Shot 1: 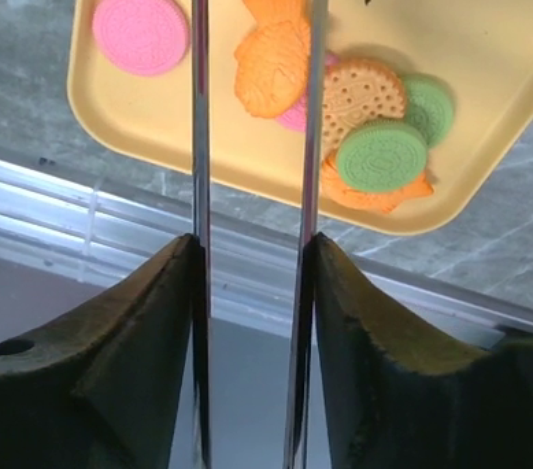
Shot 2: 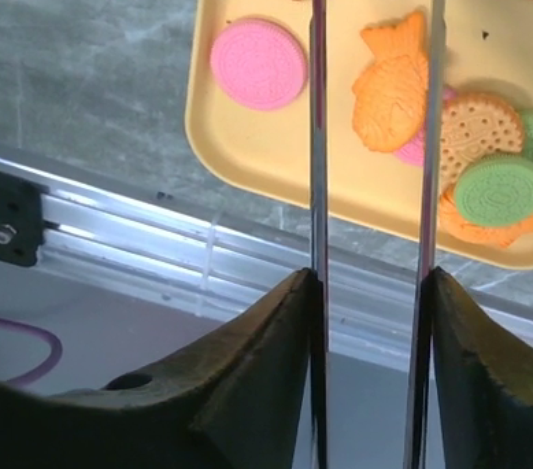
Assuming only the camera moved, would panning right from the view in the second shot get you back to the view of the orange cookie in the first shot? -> yes
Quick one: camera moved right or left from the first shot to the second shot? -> left
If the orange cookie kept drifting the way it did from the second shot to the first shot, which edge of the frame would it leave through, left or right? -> left
